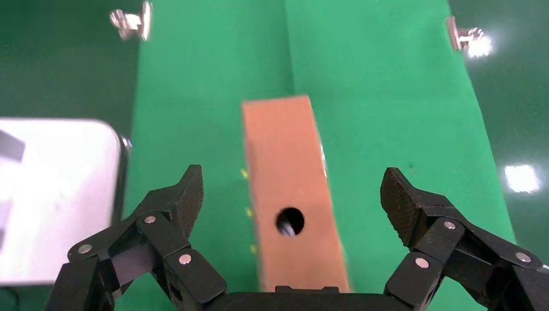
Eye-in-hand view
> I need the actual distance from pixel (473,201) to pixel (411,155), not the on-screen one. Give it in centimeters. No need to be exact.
12 cm
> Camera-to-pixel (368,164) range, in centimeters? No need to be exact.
45 cm
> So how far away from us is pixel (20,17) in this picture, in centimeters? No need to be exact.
52 cm
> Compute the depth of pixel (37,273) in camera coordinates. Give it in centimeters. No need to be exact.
40 cm
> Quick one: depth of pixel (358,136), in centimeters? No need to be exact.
46 cm
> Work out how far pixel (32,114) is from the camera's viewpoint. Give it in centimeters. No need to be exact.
47 cm
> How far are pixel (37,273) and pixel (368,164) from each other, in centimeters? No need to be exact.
51 cm
